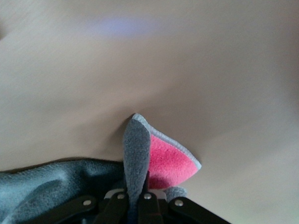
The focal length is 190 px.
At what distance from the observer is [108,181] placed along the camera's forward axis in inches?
6.86

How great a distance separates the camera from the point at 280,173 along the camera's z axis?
23.3 cm

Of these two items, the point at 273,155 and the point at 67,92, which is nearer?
the point at 67,92

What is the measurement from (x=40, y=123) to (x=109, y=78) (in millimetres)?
65

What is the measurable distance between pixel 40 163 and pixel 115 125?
0.250ft

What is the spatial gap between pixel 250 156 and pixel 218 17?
0.501 ft

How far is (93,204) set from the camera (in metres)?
0.109

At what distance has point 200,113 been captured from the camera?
6.54 inches

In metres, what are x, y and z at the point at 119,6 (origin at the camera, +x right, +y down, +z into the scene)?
(-0.018, -0.064, 0.115)

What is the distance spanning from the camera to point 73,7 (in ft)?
0.366

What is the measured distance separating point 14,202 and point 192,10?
0.205 meters

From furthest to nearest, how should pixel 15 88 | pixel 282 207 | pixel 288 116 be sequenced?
pixel 282 207
pixel 288 116
pixel 15 88

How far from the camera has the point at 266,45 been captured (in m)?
0.142

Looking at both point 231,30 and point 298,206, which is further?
point 298,206

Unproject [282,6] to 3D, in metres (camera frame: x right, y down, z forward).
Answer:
(0.092, -0.073, 0.129)

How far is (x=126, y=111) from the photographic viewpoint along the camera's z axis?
15.4 cm

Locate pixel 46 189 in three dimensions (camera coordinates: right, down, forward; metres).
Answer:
(-0.087, 0.065, 0.161)

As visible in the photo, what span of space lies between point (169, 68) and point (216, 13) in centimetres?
4.7

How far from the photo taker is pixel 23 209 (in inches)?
5.93

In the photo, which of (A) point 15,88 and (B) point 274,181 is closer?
(A) point 15,88

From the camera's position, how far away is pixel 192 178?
0.210 m

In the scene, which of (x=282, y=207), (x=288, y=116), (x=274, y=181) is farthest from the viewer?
(x=282, y=207)

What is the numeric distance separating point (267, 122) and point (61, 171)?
0.646 feet
